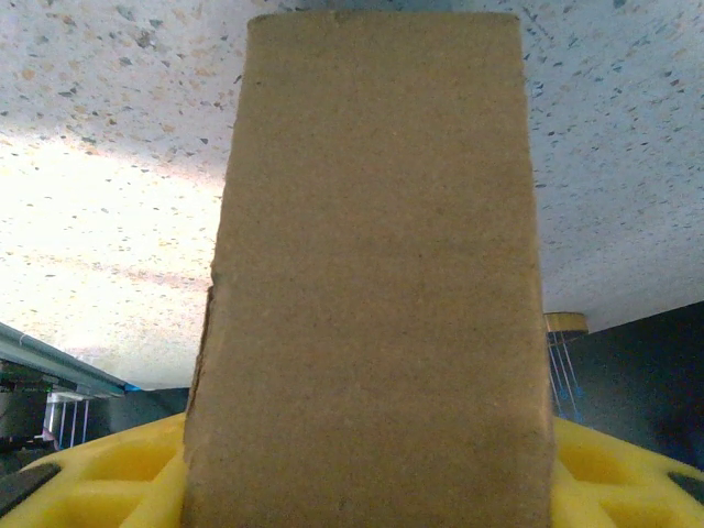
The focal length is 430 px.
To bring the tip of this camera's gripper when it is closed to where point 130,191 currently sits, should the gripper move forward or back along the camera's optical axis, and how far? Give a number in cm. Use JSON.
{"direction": "forward", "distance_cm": 7.1}

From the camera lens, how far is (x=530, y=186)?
65 millimetres

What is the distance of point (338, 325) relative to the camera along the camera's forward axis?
61 mm

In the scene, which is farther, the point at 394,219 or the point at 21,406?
the point at 21,406

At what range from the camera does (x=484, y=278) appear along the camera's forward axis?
0.06 metres

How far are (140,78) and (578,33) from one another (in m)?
0.12

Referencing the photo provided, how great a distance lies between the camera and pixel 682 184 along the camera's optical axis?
207 mm

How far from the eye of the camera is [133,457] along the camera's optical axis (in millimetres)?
67

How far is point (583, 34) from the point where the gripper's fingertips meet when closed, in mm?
117

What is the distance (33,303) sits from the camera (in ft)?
0.88

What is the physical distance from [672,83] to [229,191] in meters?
0.15

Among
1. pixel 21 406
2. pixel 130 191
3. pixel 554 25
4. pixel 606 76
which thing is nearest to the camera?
pixel 554 25

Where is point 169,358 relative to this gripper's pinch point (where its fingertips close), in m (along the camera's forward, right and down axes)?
(0.396, -0.210, 0.074)

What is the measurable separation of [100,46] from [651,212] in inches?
10.50

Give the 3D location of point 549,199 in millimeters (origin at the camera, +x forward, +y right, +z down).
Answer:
(209, 97, -31)

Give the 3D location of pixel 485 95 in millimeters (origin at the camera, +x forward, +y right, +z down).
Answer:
(69, 22, -27)

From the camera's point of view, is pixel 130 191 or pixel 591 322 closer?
pixel 130 191

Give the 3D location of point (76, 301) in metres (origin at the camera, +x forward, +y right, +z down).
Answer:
(0.275, -0.179, 0.025)

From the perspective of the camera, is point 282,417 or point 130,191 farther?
point 130,191

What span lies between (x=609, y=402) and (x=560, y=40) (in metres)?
0.68

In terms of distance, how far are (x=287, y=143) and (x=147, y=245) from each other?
168mm

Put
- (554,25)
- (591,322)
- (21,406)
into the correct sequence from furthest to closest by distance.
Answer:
(591,322) > (21,406) > (554,25)

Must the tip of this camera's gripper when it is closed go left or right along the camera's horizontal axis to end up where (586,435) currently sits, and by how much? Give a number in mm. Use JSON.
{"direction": "right", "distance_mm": 38}

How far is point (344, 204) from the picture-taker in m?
0.07

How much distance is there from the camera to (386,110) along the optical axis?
2.73 inches

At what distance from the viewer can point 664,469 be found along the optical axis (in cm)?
6.1
